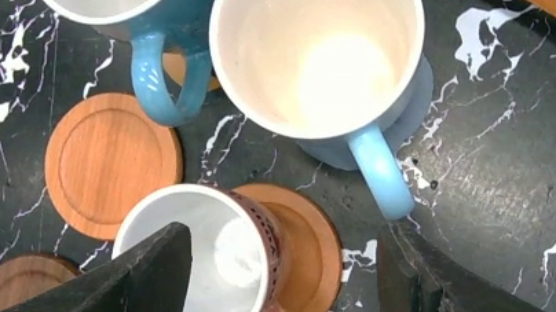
vertically in the picture, does the light-brown coaster at pixel (x=308, y=290) go down or up to reach the light blue cup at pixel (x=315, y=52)?

Up

In which horizontal direction in the image should the gripper be moved to line up with the light blue cup?

Right

Advancing 0.035 m: do the gripper fingertips stop short of the light blue cup?

Yes

